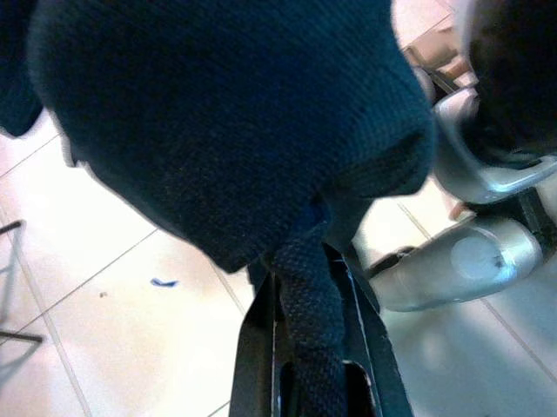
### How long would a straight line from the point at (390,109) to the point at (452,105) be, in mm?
250 millimeters

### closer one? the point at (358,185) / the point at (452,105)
the point at (358,185)

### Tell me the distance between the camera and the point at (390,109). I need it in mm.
67 millimeters

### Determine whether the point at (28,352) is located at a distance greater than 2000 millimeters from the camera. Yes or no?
no

